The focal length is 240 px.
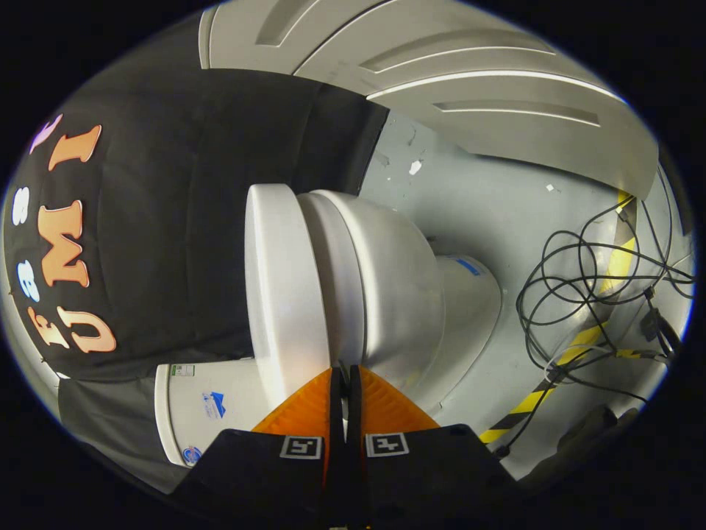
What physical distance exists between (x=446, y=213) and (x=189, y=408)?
2.486 ft

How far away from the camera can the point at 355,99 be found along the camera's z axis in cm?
73.7

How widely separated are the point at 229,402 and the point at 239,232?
0.682 m

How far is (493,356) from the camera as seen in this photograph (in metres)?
0.334

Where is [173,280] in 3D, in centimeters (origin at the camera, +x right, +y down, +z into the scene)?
(-72.7, 6.5, 78.3)

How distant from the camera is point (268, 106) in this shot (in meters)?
0.627

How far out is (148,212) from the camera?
1.993ft

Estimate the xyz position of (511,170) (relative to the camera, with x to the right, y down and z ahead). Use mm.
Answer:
(283, -196, 328)

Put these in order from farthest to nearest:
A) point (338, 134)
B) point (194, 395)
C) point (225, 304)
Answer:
point (225, 304), point (338, 134), point (194, 395)

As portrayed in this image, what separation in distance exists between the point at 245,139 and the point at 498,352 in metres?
0.969

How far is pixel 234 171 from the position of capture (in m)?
0.712

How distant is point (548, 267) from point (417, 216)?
333 mm

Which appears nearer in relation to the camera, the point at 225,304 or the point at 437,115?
the point at 437,115

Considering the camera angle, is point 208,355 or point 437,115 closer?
point 437,115

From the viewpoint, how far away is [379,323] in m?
0.138

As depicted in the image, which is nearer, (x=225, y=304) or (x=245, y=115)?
(x=245, y=115)

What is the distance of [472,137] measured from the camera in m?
0.282

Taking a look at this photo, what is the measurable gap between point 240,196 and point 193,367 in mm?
664

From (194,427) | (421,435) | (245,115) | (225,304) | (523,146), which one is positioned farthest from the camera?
(225,304)

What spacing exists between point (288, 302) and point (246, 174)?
31.79 inches

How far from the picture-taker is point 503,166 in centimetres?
34.2

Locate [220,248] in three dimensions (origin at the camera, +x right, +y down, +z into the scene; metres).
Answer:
(-0.513, -0.079, 0.833)

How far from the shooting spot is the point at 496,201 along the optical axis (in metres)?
0.367
